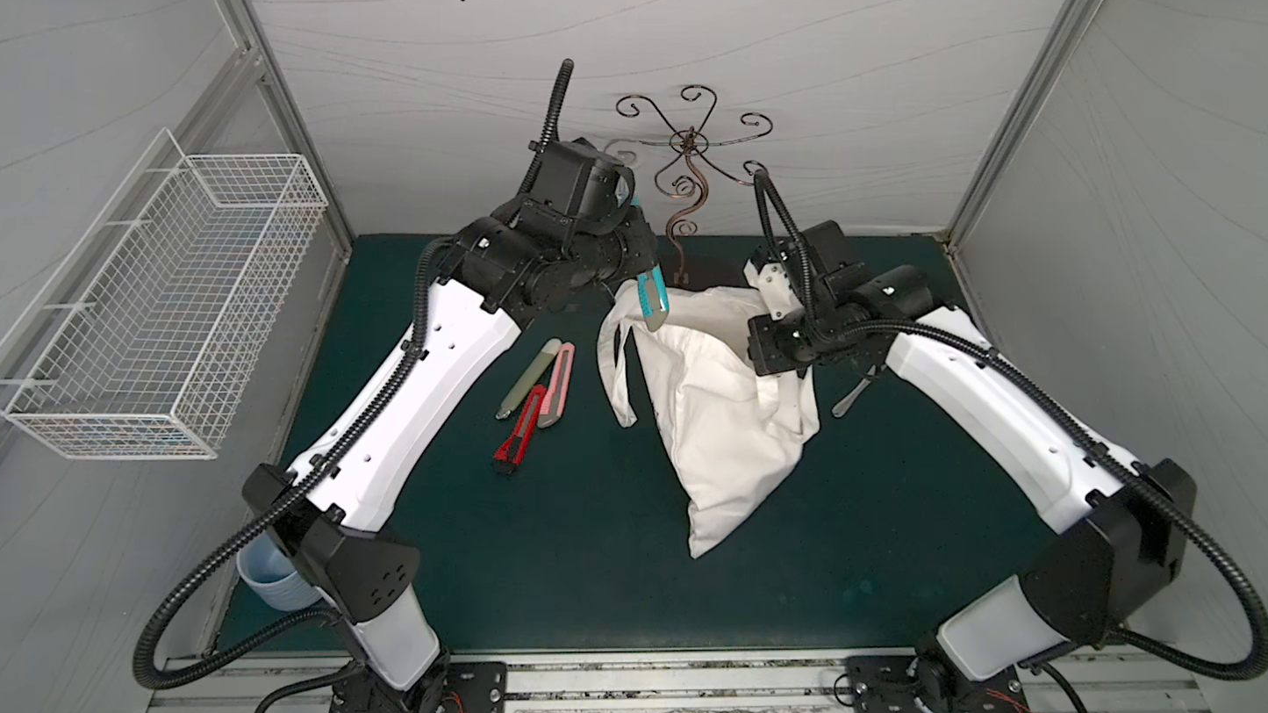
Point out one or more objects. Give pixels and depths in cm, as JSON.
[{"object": "copper wire glass stand", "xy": [687, 169], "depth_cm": 95.5}]
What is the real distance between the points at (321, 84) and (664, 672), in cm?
97.5
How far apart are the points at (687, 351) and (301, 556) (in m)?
0.444
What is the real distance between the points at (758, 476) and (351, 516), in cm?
53.5
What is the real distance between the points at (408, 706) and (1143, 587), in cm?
65.1
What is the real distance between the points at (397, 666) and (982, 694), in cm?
61.5
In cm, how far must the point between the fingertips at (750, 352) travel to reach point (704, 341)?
8.9
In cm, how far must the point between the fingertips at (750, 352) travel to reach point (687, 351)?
10.2
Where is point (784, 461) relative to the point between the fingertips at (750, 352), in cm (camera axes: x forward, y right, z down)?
2.2, 4.9, 14.4
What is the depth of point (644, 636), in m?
0.798
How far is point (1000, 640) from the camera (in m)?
0.579
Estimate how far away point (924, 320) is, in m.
0.538
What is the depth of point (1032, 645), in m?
0.546
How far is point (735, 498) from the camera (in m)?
0.813
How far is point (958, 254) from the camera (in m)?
1.283
